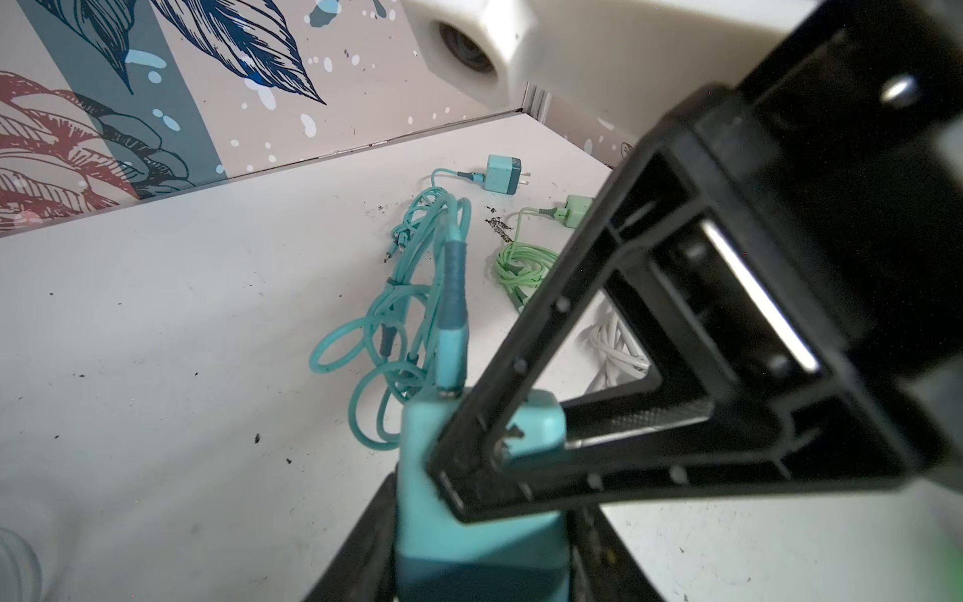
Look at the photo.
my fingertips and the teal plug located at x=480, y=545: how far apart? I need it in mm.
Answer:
19 mm
